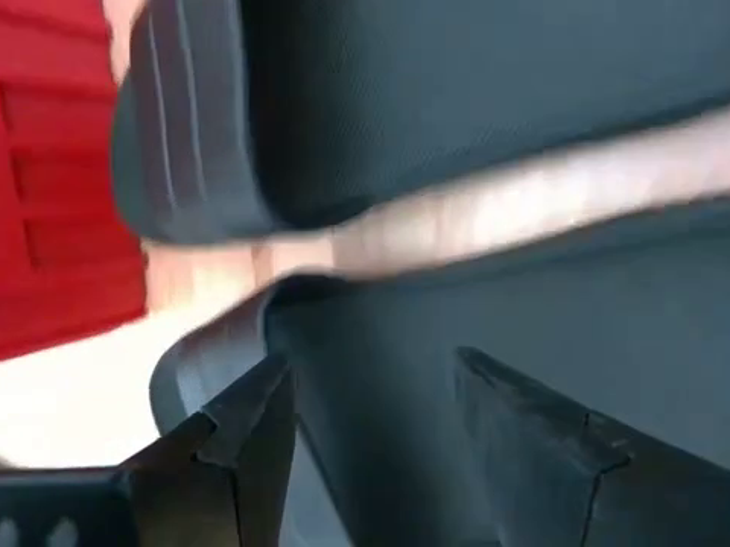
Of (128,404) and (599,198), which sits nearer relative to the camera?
(599,198)

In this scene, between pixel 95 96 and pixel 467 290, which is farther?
pixel 95 96

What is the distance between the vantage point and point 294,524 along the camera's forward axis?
0.160 meters

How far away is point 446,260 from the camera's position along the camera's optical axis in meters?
0.172

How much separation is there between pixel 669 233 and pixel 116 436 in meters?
0.335

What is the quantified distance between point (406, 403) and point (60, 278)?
0.182 meters

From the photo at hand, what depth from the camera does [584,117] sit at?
5.23 inches

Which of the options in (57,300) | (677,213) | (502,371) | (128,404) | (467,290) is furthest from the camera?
(128,404)

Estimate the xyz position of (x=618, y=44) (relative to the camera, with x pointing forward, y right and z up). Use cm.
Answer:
(12.6, 6.2, 5.6)

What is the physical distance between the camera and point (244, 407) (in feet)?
0.242

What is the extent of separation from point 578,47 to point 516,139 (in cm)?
2.6

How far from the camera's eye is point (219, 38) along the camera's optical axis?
0.132 metres

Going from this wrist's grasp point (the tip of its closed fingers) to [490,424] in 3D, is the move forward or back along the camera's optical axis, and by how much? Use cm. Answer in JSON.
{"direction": "back", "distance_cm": 2.2}

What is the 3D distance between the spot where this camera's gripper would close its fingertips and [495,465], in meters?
0.034

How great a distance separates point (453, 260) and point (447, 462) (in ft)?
0.224

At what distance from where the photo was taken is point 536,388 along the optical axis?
0.276 feet

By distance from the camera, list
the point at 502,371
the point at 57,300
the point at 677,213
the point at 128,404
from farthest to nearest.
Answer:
the point at 128,404 → the point at 57,300 → the point at 677,213 → the point at 502,371

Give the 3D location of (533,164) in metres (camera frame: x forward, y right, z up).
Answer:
(0.151, 0.050, 0.032)

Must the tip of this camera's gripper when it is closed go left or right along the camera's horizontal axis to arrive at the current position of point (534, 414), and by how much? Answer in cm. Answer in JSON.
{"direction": "right", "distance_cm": 2.3}

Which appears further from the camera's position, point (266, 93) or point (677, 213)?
point (266, 93)

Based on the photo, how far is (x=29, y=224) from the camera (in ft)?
0.724

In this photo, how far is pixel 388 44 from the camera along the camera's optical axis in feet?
0.508

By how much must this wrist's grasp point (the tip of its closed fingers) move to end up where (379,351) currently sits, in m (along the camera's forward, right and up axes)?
(0.064, 0.003, -0.007)

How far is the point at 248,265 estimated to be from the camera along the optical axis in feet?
0.758

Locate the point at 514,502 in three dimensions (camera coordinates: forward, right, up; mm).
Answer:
(81, 24, -37)

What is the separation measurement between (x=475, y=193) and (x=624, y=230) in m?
0.048

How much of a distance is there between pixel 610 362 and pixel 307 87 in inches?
4.96
